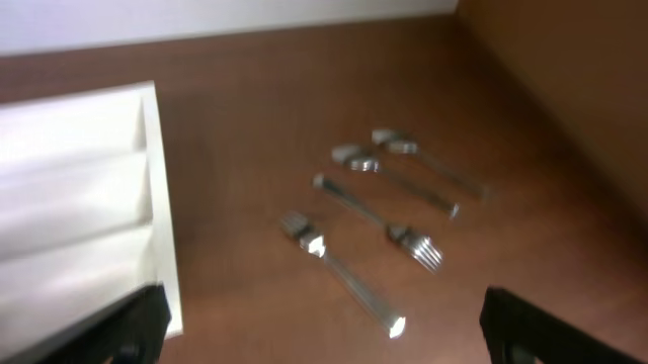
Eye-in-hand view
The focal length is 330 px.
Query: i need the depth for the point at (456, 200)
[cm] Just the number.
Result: 44.1
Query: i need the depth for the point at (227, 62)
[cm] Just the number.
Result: 58.0
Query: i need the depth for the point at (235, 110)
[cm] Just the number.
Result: 51.2
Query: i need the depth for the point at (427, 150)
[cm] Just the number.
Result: 49.1
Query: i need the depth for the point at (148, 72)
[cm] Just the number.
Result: 55.3
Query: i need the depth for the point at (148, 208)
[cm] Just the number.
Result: 40.1
